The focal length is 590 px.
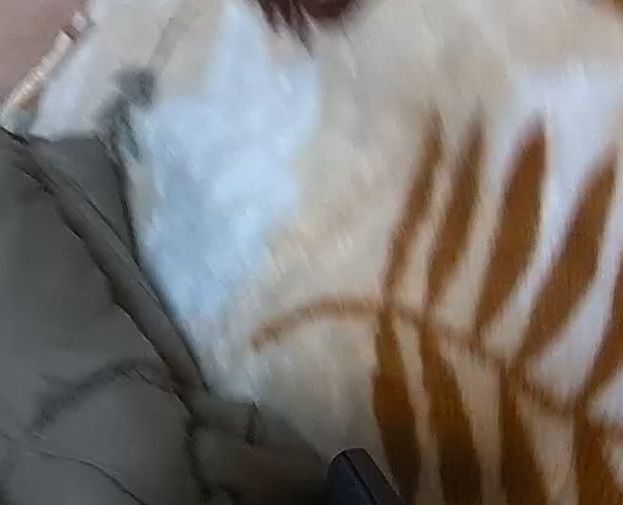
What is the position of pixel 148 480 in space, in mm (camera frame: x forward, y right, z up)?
(106, -30, -45)

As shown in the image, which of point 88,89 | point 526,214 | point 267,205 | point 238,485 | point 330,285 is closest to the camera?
point 238,485

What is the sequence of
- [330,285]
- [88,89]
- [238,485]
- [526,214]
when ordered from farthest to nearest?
[88,89] > [330,285] > [526,214] > [238,485]

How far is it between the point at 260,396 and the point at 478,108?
0.317 ft

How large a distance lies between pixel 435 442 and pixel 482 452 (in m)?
0.01

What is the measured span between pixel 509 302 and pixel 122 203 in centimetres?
15.8

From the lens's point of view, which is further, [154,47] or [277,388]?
[154,47]

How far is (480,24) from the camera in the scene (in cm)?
15.6

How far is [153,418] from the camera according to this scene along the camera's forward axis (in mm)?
114

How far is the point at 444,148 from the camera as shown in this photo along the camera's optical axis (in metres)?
0.15

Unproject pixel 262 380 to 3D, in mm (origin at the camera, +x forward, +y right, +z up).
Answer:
(157, -13, -35)

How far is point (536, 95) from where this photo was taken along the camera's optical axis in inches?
5.58

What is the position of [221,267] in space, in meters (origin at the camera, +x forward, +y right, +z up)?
(0.182, -0.028, -0.005)

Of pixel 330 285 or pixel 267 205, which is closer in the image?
pixel 330 285

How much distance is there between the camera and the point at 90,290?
14.1 cm

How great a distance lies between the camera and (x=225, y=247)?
0.18m

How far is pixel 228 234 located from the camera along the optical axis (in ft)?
0.61

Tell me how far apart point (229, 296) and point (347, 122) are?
64 mm

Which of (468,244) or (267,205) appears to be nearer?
(468,244)

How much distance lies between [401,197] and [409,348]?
0.04 metres

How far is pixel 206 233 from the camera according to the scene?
0.19 meters

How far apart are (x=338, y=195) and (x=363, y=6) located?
6.6 centimetres

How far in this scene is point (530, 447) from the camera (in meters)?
0.12
